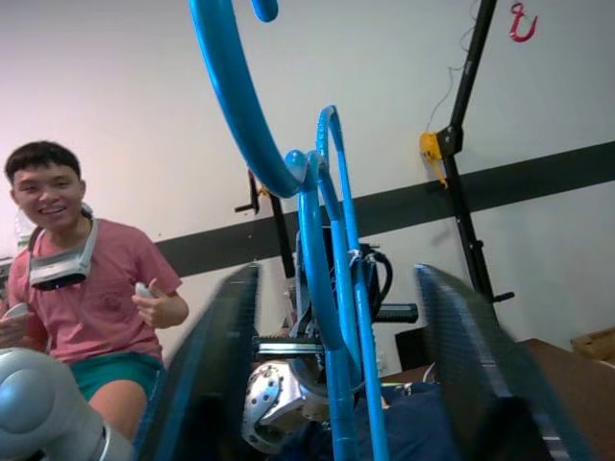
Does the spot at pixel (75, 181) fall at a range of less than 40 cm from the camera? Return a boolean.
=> false
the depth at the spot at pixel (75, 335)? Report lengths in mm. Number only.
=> 1055
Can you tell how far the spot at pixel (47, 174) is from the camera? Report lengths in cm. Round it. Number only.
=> 97
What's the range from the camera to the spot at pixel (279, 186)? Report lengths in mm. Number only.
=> 96
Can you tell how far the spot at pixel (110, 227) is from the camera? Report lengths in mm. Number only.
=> 1119
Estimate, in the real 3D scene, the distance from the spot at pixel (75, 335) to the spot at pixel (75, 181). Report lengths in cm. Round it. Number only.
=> 42
